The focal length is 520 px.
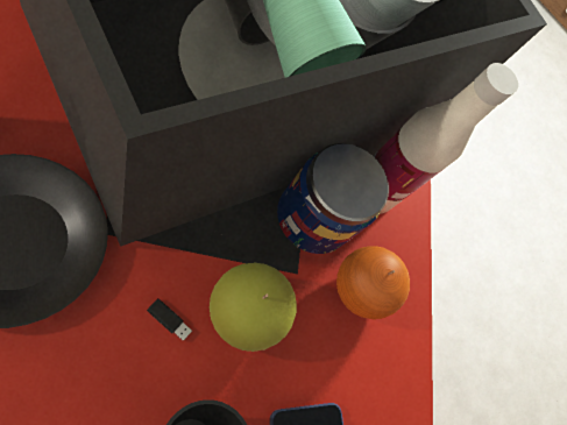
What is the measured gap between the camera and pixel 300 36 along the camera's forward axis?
41.0 cm

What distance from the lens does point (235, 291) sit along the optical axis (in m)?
0.46

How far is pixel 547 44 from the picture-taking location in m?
1.85

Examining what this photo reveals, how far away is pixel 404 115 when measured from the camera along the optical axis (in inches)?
21.33

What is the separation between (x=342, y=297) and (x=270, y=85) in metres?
0.25

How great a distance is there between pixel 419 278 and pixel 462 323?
2.695 feet

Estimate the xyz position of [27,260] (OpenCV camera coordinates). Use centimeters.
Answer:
(-23.4, 4.4, 47.4)

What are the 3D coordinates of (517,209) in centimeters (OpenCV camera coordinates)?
(69.0, -1.0, 152.6)

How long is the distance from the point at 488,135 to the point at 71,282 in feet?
4.69

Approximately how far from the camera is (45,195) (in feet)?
1.63

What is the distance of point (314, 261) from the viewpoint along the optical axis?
0.56 meters

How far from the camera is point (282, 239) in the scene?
562 mm

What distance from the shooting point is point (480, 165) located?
1.54 metres

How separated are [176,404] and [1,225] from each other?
9.06 inches

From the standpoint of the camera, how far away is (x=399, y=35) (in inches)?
24.66

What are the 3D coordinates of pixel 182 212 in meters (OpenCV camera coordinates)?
(-0.097, 0.000, 0.498)
